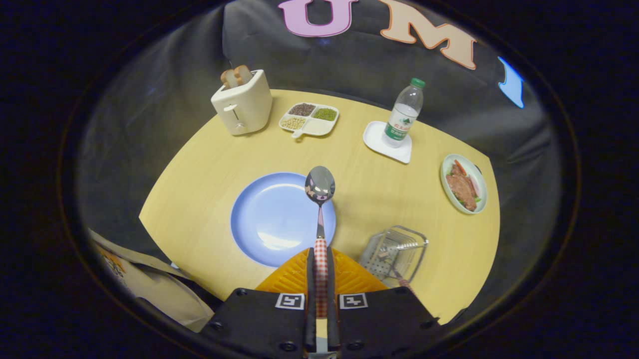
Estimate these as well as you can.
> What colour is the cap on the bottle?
Green
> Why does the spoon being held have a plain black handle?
It doesn't; the handle is red-and-white checked.
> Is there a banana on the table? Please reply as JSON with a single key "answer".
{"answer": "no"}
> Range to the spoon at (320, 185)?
195 mm
